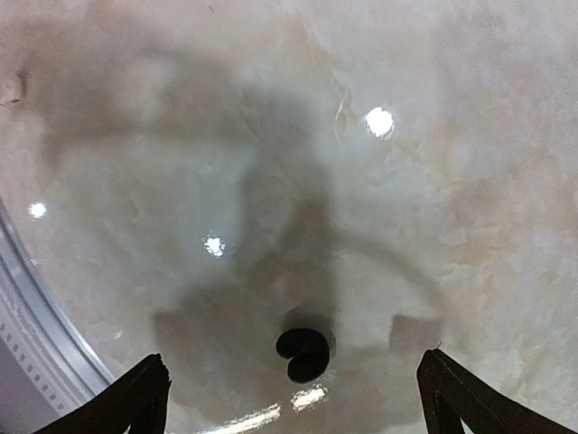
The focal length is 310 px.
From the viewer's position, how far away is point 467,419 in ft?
0.198

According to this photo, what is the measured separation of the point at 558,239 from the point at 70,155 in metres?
0.258

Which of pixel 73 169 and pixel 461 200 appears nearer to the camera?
pixel 461 200

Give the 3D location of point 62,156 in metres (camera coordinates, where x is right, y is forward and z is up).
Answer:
(-0.129, 0.140, 0.033)

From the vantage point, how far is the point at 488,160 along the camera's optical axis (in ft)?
0.362

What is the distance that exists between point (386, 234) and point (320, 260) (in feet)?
0.098

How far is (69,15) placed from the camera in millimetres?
126

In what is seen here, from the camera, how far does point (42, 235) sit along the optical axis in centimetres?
15.2

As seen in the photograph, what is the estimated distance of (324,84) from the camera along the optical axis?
116 millimetres

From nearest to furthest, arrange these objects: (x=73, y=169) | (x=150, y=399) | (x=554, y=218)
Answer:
1. (x=150, y=399)
2. (x=554, y=218)
3. (x=73, y=169)

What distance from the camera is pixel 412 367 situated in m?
0.131

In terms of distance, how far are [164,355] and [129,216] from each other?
0.080 meters

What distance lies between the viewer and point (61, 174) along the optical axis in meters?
0.142

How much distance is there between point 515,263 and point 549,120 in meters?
0.069

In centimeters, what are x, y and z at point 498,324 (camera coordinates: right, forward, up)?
(10.2, 12.1, -5.3)

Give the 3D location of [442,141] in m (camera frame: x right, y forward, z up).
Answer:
(0.062, 0.113, 0.030)

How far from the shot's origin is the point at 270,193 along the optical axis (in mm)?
127

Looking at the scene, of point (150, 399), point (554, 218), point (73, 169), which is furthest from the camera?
point (73, 169)

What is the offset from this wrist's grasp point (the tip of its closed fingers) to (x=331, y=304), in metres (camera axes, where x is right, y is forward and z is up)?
(0.017, 0.038, 0.014)

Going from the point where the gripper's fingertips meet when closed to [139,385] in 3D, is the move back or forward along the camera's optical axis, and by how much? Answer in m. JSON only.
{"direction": "back", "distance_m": 0.020}

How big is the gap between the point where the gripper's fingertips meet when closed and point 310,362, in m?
0.039

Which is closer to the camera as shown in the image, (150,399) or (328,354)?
(150,399)

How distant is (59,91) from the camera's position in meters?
0.134

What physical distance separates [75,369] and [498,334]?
27.4 cm

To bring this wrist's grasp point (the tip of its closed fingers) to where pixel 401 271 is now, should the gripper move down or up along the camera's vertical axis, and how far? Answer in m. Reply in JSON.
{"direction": "up", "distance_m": 0.029}

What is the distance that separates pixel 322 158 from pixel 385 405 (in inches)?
5.10
